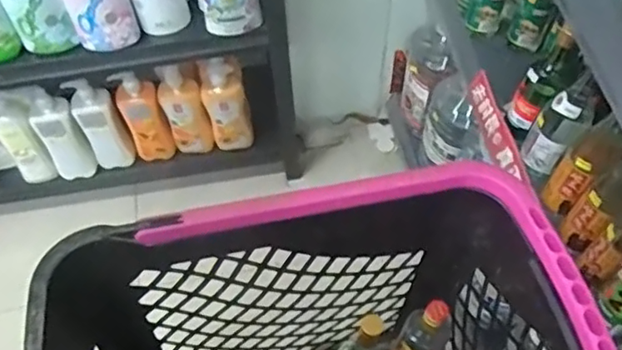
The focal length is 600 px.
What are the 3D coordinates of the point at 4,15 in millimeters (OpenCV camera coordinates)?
(-548, -281, 1086)

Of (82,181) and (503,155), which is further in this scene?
(82,181)

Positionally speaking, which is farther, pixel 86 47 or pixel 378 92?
pixel 378 92

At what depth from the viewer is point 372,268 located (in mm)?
819

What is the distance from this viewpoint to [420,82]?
133.7cm

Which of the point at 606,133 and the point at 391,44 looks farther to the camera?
the point at 391,44

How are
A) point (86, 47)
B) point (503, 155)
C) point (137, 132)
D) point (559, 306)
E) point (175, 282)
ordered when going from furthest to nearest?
point (137, 132) → point (86, 47) → point (503, 155) → point (175, 282) → point (559, 306)

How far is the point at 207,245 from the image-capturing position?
69.0 centimetres

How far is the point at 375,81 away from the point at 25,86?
804 mm

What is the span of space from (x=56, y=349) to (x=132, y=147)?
892mm

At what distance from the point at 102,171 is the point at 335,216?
950 mm

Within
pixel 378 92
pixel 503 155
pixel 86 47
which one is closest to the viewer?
pixel 503 155

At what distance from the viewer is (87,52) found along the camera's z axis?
115.1 centimetres

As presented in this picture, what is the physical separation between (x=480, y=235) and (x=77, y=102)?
3.128 feet

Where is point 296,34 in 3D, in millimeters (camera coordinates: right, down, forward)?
(-34, -304, 1353)

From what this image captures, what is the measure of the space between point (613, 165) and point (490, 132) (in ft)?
0.960

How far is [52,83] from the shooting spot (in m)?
1.255

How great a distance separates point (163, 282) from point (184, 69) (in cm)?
67.0

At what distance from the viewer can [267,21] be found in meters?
1.165

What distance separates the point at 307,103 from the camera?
1541 mm

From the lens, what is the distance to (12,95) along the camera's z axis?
4.137ft

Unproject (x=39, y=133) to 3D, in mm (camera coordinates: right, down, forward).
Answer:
(-608, -89, 1336)

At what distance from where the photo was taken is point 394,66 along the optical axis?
4.843 feet
